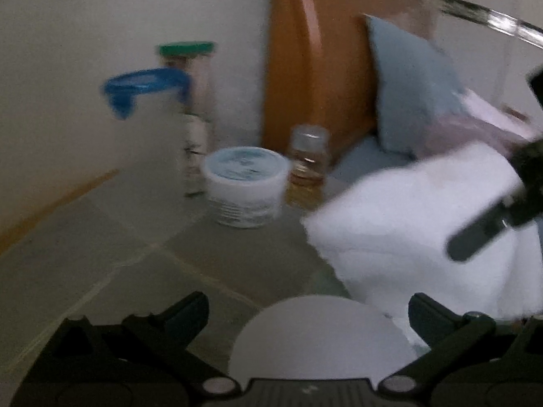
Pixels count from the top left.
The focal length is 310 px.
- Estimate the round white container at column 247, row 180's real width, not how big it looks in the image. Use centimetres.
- 8.7 cm
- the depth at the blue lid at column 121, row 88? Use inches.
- 7.6 in
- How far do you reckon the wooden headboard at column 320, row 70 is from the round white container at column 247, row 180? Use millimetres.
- 291 mm
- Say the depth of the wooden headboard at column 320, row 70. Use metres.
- 0.487 m
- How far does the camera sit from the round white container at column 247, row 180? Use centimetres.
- 31.4 cm
